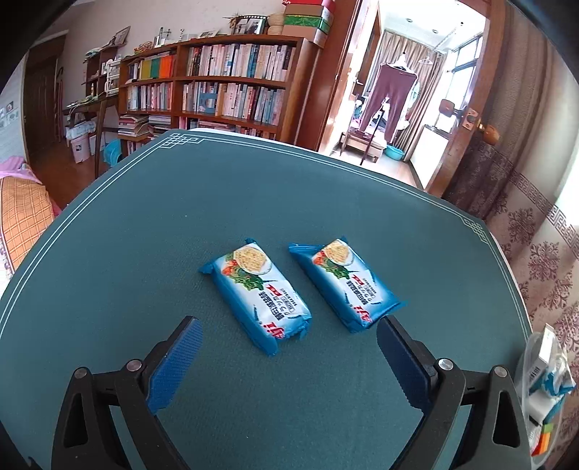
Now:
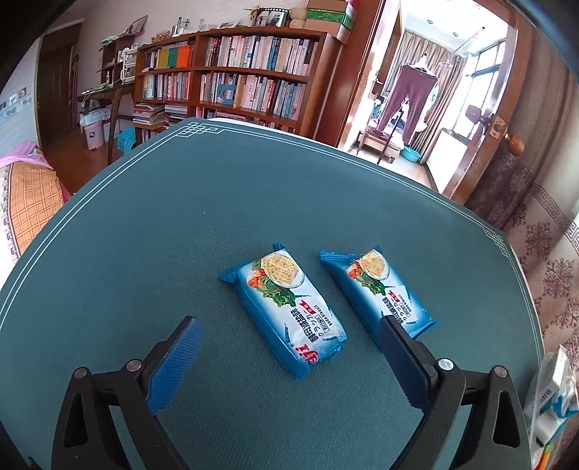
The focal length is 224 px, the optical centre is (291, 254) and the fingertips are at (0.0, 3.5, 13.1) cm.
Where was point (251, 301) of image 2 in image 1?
[225, 288]
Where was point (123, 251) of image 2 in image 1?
[115, 255]
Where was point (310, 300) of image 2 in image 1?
[276, 284]
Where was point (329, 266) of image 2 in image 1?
[297, 257]
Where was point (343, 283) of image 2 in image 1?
[309, 270]
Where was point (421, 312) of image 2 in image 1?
[387, 294]
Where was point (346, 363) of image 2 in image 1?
[315, 342]
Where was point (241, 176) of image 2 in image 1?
[219, 182]
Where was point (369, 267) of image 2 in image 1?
[333, 254]
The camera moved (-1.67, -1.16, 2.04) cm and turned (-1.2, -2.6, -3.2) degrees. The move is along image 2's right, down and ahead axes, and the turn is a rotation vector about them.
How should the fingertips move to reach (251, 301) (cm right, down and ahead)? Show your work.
In image 1: (225, 288)
Lens distortion: small
With the camera's turn undone = (225, 288) rotated by (1.2, 2.6, 3.2) degrees = (234, 279)
Parallax in y = 279 - 301 = -22 px
Pixels from centre = 279 - 254 = 25 px
Depth = (focal length · move down - pixels from centre · move ahead) / parallax = (224 · (-1.16) - 25 · 2.04) / (-22) = (-259.84 - 51) / (-22) = -310.84 / (-22) = 14.1 cm
Right of the camera ≈ -2.6 cm
Down from the camera ≈ 3.1 cm
From the fingertips = (right, down, depth) - fingertips = (-2.6, 3.1, 14.1) - (0.0, 3.5, 13.1) = (-2.6, -0.4, 1.0) cm
Between the fingers? maybe
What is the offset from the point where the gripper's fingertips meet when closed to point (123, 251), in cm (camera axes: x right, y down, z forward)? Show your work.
In image 1: (115, 255)
Lens distortion: too large to triangulate
Depth ≈ 15.8 cm
Right of the camera ≈ -14.9 cm
Down from the camera ≈ -0.3 cm
From the fingertips = (right, down, depth) - fingertips = (-14.9, -0.3, 15.8) - (0.0, 3.5, 13.1) = (-14.9, -3.8, 2.7) cm
Between the fingers? no
